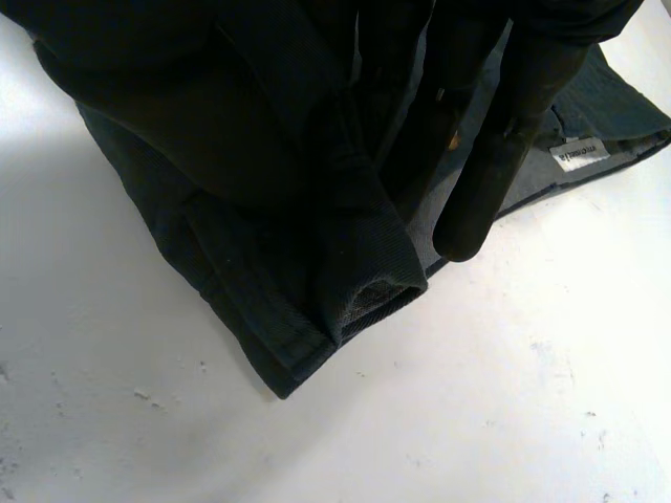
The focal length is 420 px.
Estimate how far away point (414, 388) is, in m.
0.145
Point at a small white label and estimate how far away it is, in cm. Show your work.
Location: (579, 154)
Opposite edges: (576, 142), (584, 165)
Size in pixels = √((584 − 576)² + (165 − 142)²) = 24 px
Real size ≈ 1.6 cm
Depth = focal length × real size ÷ size in pixels = 420 × 1.6 ÷ 24 = 28.0 cm
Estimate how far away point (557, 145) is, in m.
0.251
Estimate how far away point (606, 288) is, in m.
0.234
